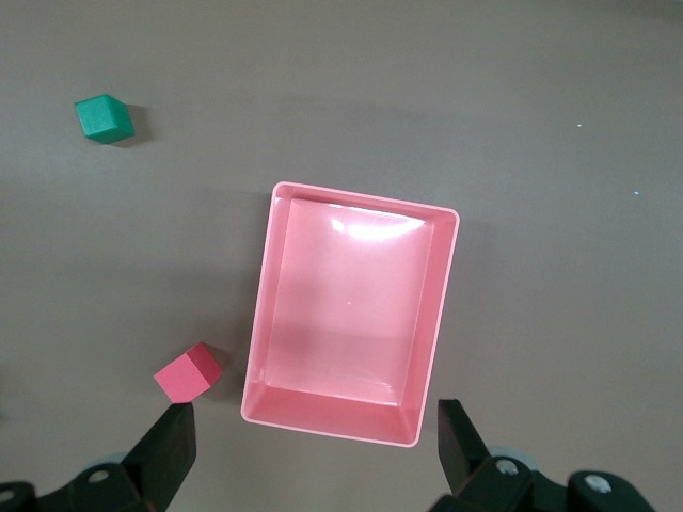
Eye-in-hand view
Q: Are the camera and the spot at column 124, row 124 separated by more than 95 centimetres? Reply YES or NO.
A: NO
